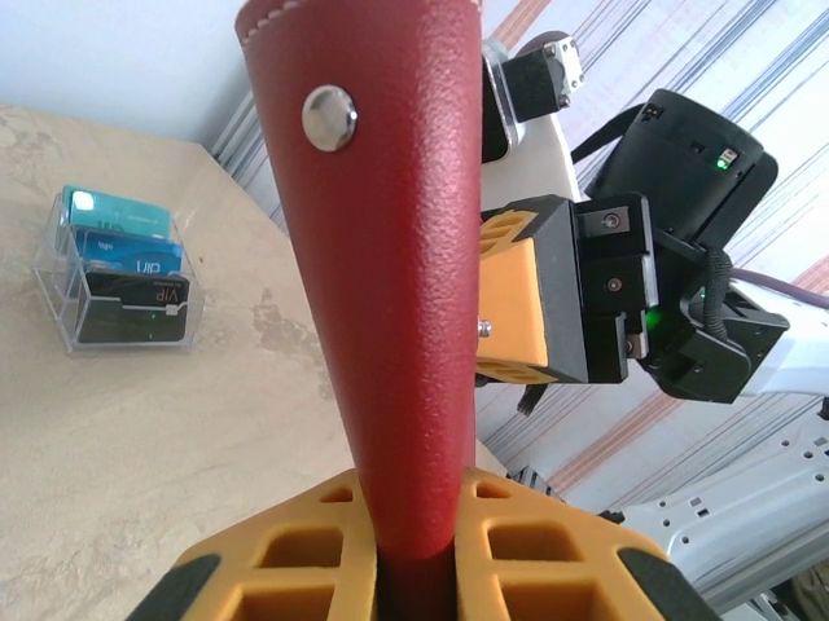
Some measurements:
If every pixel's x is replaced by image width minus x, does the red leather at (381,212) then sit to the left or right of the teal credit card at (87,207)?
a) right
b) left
b)
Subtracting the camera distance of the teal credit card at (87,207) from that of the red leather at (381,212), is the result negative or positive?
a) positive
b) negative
b)
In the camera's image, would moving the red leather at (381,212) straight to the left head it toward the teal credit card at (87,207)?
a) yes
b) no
a)
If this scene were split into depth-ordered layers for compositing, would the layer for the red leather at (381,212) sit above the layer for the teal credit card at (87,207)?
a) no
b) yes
b)
